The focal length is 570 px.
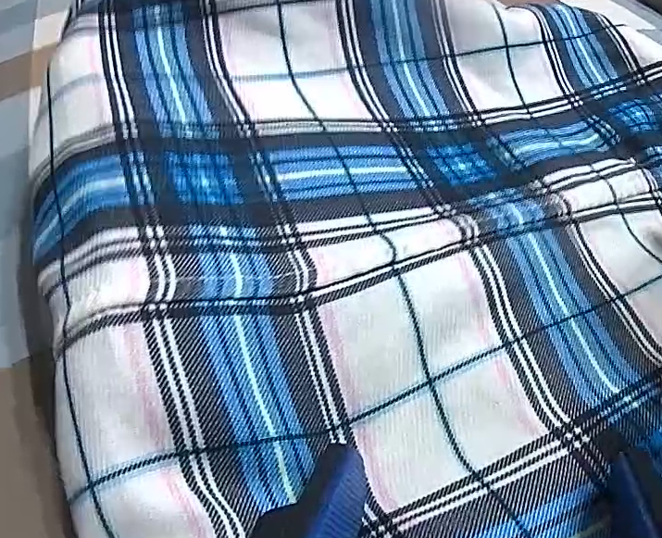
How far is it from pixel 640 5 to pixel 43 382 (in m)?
0.444

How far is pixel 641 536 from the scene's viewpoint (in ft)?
0.250

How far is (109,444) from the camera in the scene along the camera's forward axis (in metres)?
0.111

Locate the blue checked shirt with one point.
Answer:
(394, 261)

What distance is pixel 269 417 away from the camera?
4.75 inches

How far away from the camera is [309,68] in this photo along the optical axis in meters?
0.185

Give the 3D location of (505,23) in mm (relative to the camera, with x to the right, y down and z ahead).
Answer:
(61, -95, 197)

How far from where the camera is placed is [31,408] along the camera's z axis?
5.62 inches

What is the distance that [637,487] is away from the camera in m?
0.085

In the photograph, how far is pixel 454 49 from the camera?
0.193m

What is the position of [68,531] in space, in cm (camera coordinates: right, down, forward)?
(-7.0, 6.1, 12.1)

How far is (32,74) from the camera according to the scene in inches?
10.22

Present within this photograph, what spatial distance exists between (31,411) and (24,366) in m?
0.016
